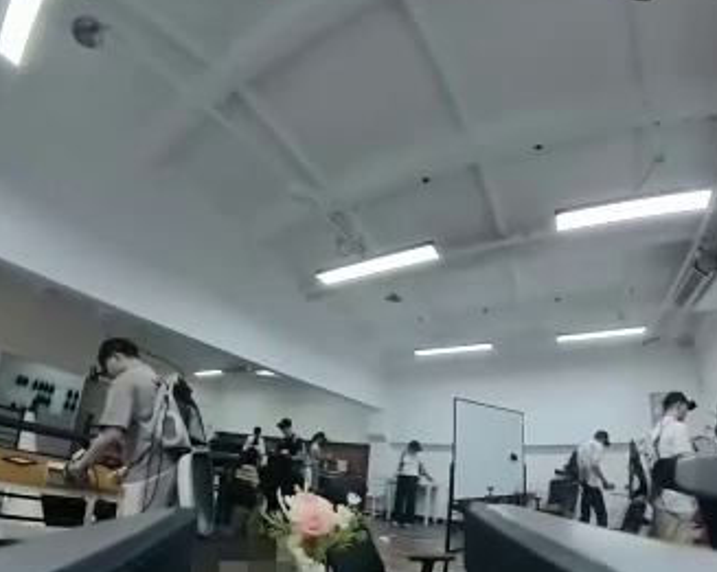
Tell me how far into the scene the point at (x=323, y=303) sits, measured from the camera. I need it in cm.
526.3 centimeters
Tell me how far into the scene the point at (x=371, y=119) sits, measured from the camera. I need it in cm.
286.2 centimeters
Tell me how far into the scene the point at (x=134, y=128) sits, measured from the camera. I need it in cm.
267.7 centimeters
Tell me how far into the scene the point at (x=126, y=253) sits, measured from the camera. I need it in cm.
274.2 centimeters
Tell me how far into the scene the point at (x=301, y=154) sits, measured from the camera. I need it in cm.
315.9 centimeters
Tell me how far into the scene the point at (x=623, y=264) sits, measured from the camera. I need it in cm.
355.3 centimeters
